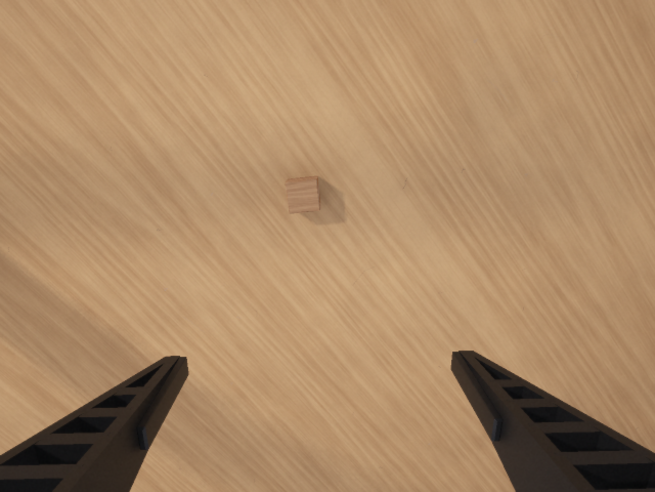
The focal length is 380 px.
Out of the spot at pixel column 199, row 291 and the spot at pixel column 234, row 88, closest to the camera is the spot at pixel column 234, row 88.
The straight-line distance between the spot at pixel column 125, row 62 and the block at column 303, row 195 is 7in.
Depth-wise, of the block at column 303, row 195 and the spot at pixel column 629, row 400, the nearer is the block at column 303, row 195.
The camera sees the spot at pixel column 175, row 76 at a depth of 12in.
